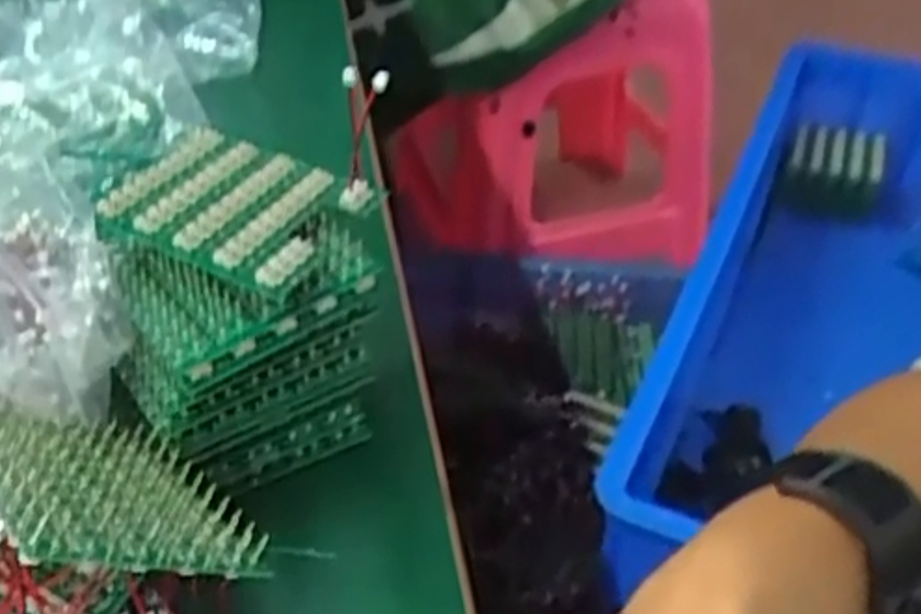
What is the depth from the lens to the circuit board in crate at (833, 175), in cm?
110.0
